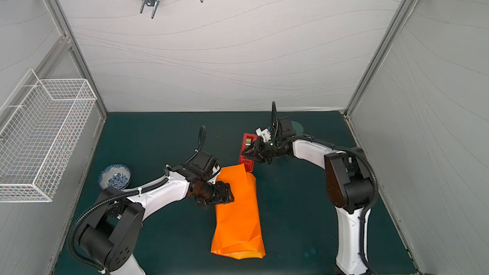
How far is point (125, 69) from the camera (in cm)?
108.4
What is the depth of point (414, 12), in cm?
88.7
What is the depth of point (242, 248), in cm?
78.0
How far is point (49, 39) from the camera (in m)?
0.883
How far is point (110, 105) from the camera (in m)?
1.239
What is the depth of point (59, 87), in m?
0.794
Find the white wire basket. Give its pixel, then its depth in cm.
(19, 155), 69.0 cm
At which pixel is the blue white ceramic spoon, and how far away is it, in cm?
(113, 175), 99.5 cm
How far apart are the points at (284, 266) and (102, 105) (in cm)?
102.3
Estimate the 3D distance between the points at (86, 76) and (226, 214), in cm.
80.6
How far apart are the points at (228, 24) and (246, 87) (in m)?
0.328
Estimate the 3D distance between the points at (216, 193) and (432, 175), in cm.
67.3
